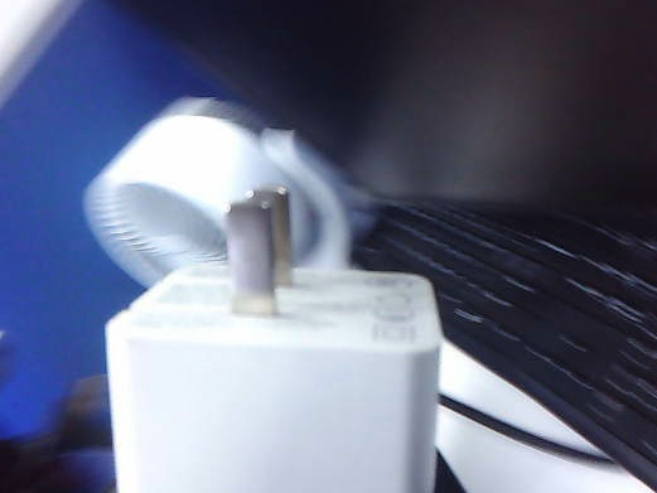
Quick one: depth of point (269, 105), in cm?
35.6

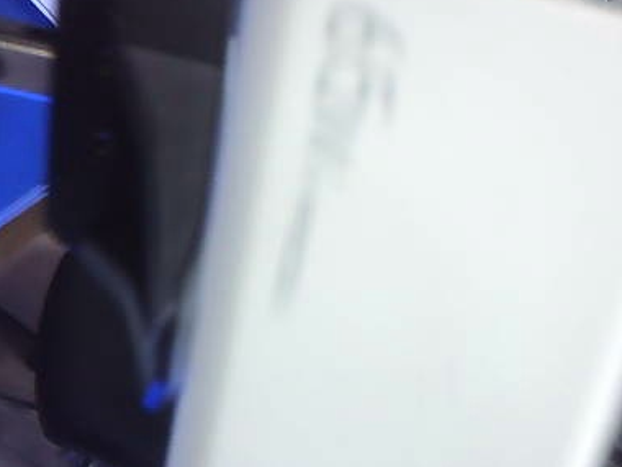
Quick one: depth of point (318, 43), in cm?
6.9

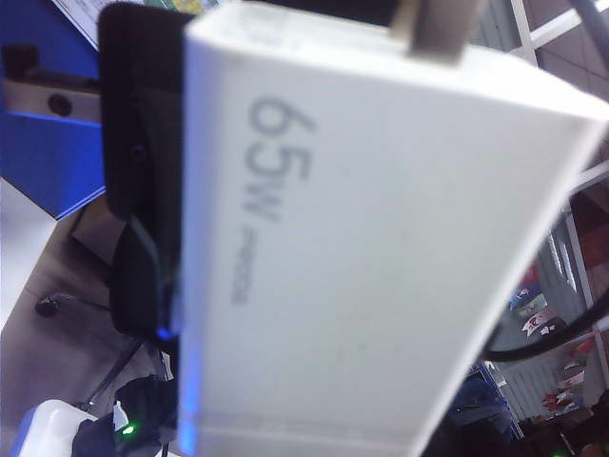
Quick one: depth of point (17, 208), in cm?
61.9

